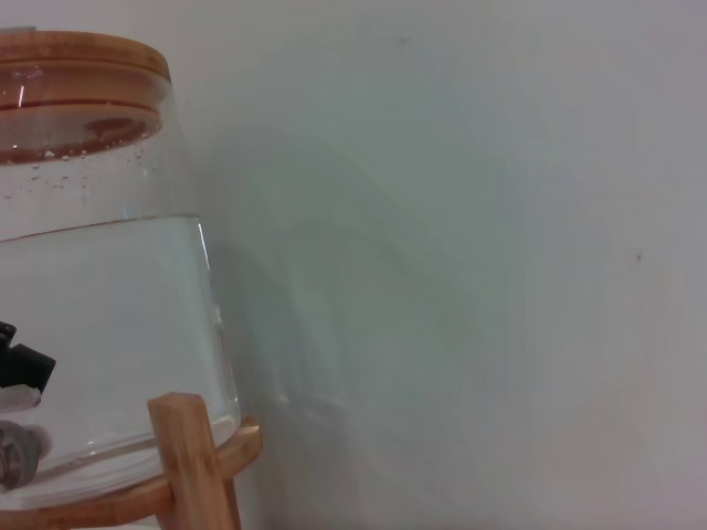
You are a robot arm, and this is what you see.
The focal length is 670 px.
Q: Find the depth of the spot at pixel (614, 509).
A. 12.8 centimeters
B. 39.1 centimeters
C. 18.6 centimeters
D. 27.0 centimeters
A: B
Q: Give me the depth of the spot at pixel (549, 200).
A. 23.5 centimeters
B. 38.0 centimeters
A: B
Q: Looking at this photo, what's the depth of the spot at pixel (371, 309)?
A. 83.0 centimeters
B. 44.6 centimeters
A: B
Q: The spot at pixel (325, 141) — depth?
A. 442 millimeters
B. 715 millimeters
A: A
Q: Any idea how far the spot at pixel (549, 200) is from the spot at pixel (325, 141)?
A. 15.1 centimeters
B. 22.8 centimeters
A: A
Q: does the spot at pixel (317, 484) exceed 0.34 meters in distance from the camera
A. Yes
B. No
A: A
